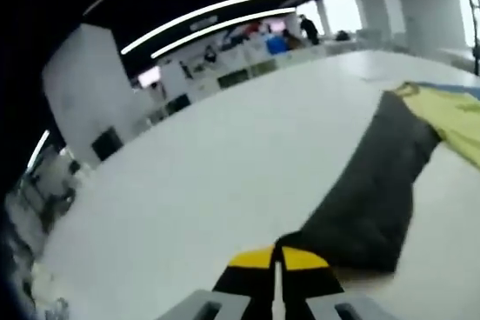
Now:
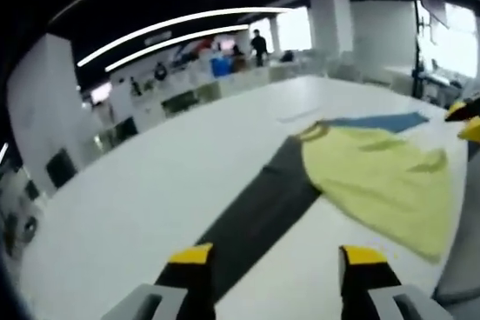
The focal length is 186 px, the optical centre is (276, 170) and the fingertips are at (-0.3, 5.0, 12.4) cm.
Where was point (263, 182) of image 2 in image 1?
[382, 127]
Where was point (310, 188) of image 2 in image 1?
[431, 135]
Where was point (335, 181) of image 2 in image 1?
[450, 130]
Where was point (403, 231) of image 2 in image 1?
out of view
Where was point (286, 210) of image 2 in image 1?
[416, 153]
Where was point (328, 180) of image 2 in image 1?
[444, 128]
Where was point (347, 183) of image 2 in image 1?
[461, 133]
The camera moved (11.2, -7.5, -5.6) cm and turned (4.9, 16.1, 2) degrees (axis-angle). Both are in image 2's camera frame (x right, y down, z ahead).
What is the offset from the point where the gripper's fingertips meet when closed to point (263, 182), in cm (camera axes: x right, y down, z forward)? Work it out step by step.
Match in image 1: (382, 127)
Lens distortion: too large to triangulate
Depth by eye ≈ 36.7 cm
Right of the camera ≈ -2.4 cm
Down from the camera ≈ 2.4 cm
From the fingertips = (right, down, depth) − fingertips = (-2.4, 2.4, 36.7) − (-0.3, 5.0, 12.4) = (-2.1, -2.6, 24.3) cm
Between the fingers? no
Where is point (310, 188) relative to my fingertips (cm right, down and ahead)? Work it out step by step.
Match in image 1: (431, 135)
Lens distortion: too large to triangulate
Depth by eye ≈ 33.4 cm
Right of the camera = (x − centre x) × depth ÷ focal length = (310 − 276) × 33.4 ÷ 186 = 6.1 cm
Down from the camera = (y − centre y) × depth ÷ focal length = (188 − 170) × 33.4 ÷ 186 = 3.2 cm
From the fingertips = (right, down, depth) − fingertips = (6.1, 3.2, 33.4) − (-0.3, 5.0, 12.4) = (6.4, -1.8, 21.0) cm
Between the fingers? no
